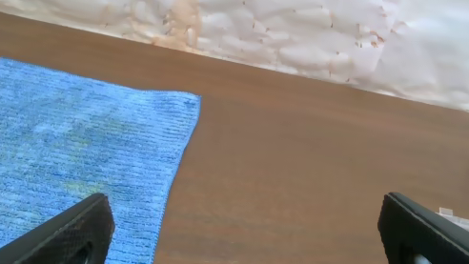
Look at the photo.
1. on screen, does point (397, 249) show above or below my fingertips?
below
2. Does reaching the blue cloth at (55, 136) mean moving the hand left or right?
left
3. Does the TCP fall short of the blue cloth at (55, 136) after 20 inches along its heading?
no
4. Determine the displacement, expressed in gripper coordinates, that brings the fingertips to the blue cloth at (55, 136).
8.5 inches to the left, 4.5 inches down and 7.9 inches forward
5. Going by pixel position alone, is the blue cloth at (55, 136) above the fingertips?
yes
